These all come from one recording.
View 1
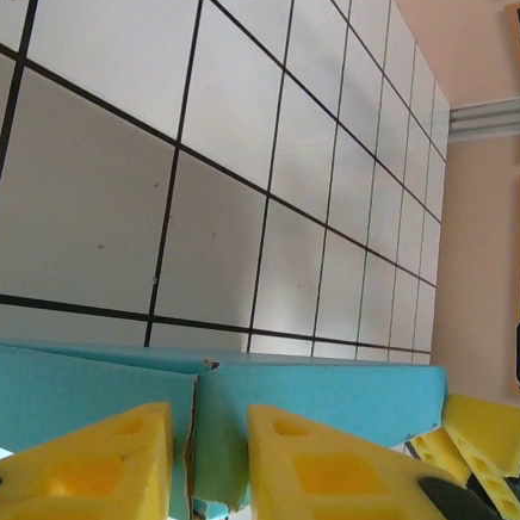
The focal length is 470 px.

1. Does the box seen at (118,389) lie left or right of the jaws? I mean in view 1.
Left.
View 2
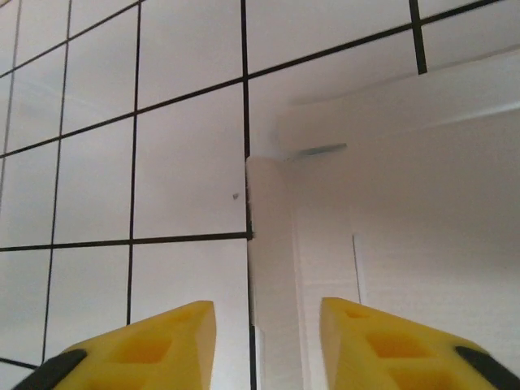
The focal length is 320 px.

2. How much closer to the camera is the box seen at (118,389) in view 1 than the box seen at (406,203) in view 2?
4.9cm.
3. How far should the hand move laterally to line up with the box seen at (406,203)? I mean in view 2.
6.7cm right.
